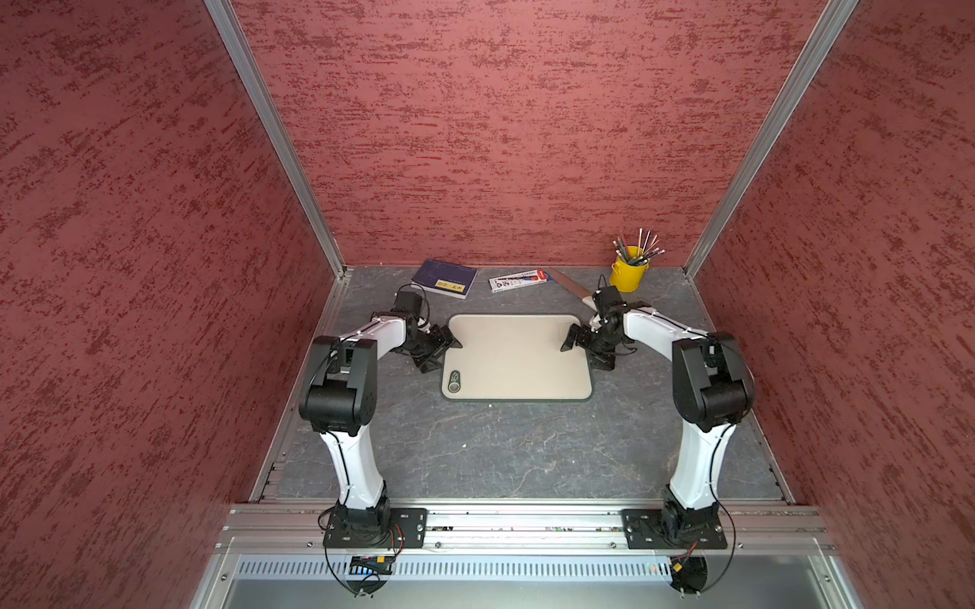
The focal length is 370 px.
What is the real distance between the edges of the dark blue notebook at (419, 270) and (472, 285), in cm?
18.6
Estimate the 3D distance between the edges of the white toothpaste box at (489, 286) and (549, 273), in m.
0.20
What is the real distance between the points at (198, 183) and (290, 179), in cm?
31.7
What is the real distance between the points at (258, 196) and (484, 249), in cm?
63.2
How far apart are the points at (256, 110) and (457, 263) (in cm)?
66.2
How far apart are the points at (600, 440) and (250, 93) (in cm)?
112.7
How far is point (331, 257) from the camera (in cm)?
122.1
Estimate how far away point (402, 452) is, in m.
0.85
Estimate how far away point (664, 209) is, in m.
1.09
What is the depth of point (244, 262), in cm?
80.7
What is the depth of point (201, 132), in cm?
69.0
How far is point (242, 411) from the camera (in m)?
0.81
